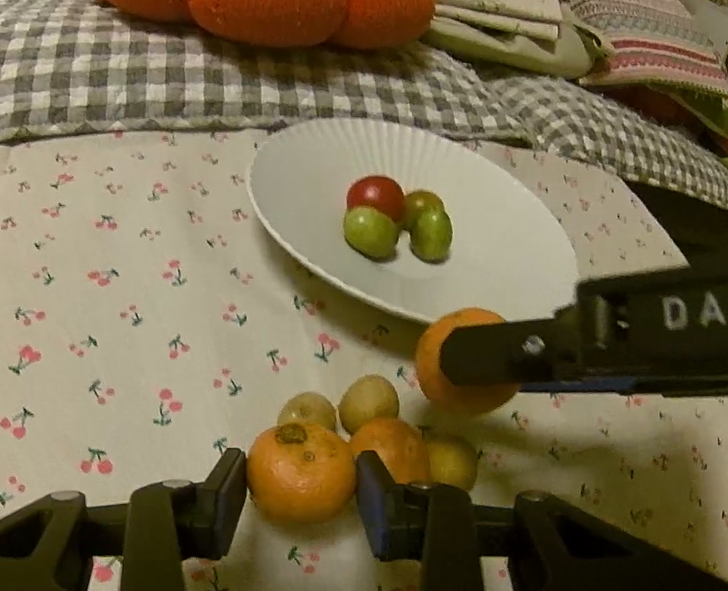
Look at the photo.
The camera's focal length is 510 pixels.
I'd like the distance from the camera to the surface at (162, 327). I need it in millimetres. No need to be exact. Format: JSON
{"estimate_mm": 239}
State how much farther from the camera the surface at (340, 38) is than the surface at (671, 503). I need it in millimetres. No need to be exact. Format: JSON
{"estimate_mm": 173}
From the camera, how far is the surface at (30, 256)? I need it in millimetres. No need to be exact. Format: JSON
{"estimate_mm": 249}
